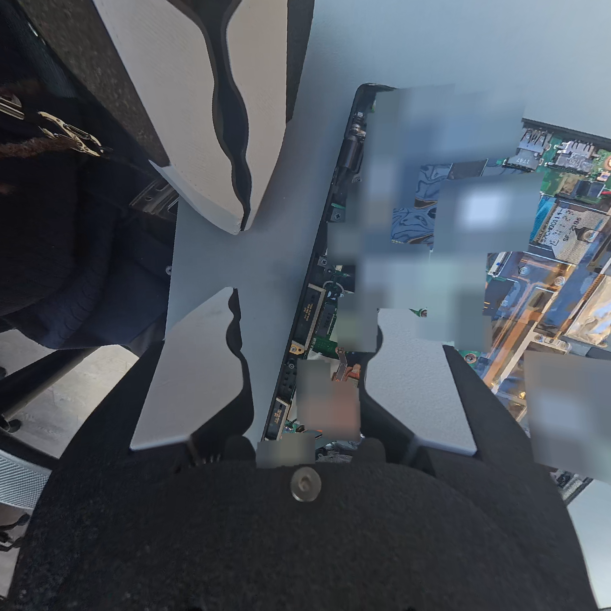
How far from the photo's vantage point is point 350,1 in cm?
12.1

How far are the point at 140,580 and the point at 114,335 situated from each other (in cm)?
34.9

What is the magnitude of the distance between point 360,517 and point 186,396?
51 millimetres

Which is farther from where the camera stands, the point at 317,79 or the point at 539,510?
the point at 317,79

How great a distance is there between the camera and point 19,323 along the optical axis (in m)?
0.27

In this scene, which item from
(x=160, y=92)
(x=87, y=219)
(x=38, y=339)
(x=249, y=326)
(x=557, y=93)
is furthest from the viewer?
(x=38, y=339)

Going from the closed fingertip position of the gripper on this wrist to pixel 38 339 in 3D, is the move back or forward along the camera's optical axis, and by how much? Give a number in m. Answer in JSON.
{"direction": "forward", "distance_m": 0.151}

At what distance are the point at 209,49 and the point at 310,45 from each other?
8.0 centimetres

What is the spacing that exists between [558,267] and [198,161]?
0.580ft

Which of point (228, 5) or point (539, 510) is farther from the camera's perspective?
point (228, 5)

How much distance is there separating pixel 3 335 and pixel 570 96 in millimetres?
2102

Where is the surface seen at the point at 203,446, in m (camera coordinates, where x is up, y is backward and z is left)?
(-0.035, -0.064, 0.025)

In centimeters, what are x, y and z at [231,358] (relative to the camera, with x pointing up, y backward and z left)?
(-1.7, -8.2, 2.4)

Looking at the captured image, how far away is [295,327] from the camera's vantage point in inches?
6.65

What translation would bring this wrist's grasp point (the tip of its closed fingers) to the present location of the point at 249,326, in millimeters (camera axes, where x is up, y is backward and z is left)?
(-24, -43, 40)

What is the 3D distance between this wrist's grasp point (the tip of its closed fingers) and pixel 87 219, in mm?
210

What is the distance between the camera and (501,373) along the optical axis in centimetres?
15.4

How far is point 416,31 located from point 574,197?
0.11 m

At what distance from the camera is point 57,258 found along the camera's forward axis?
8.38 inches

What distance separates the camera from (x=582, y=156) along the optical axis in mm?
113

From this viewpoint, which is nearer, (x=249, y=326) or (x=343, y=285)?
(x=343, y=285)

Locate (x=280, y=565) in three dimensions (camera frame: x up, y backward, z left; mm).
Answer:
(-41, -40, 4)

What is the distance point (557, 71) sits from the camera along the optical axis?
0.378 ft

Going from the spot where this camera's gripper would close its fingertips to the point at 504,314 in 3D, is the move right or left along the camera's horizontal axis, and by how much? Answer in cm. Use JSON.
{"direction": "right", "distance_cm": 11.1}

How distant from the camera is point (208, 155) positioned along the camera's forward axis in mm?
97

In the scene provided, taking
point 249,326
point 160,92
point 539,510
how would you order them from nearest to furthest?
point 539,510, point 160,92, point 249,326

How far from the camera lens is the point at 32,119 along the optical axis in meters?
0.14
